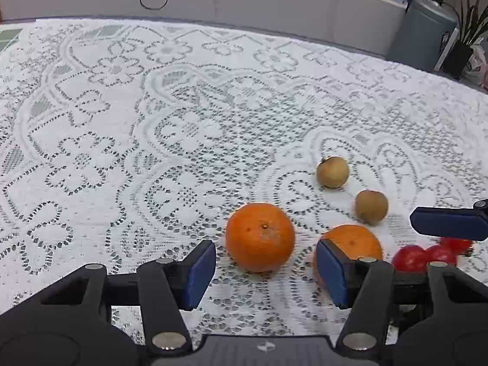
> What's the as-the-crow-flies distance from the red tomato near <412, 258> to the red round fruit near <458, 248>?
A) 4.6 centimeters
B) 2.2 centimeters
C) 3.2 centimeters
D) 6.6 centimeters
D) 6.6 centimeters
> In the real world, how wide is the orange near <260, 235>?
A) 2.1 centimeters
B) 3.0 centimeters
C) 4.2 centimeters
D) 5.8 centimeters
C) 4.2 centimeters
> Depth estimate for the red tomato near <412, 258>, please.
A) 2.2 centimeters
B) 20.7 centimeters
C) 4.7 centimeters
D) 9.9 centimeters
B) 20.7 centimeters
